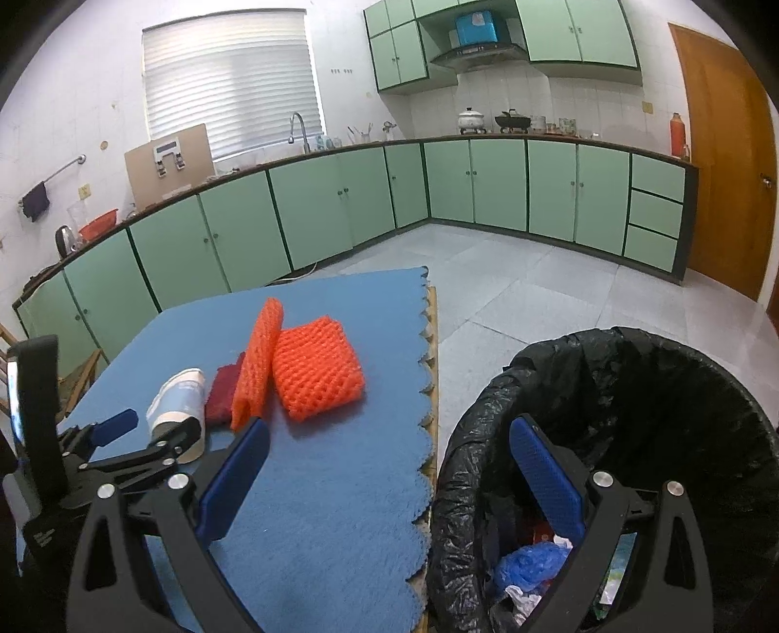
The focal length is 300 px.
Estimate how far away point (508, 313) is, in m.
1.206
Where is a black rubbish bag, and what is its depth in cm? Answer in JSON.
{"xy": [642, 403], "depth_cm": 21.4}
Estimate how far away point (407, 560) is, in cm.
12.6
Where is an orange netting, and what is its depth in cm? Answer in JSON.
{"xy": [317, 374], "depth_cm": 22.6}
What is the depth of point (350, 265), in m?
1.904
